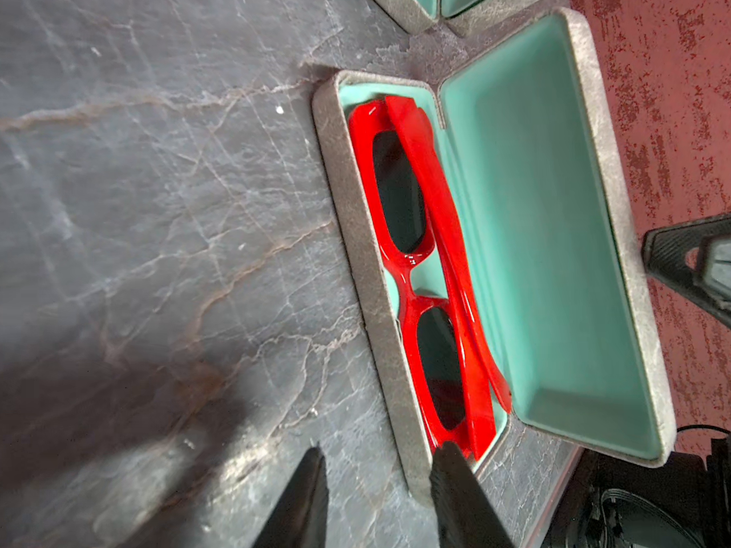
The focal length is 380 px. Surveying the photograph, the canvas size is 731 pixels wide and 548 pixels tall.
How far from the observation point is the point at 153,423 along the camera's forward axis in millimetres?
101

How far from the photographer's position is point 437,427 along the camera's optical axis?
159 millimetres

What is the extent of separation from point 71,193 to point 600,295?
0.169 metres

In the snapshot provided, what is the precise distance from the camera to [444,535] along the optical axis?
8.8 cm

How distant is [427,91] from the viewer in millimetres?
174

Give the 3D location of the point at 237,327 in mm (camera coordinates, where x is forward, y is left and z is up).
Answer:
(118, 38, -14)

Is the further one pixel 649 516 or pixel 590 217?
pixel 649 516

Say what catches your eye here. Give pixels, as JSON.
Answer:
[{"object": "open glasses case", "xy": [550, 262]}]

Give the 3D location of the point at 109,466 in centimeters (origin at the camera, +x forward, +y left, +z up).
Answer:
(9.4, 5.8, -4.1)

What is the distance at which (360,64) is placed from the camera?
0.168m

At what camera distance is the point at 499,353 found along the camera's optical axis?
0.611 feet

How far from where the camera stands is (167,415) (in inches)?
4.06

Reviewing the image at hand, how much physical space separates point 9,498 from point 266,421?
57mm

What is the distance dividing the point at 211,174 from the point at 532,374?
162 mm

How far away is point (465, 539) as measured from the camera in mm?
68

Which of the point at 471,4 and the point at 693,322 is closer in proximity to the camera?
the point at 471,4

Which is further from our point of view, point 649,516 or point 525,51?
point 649,516

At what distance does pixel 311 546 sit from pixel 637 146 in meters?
0.599
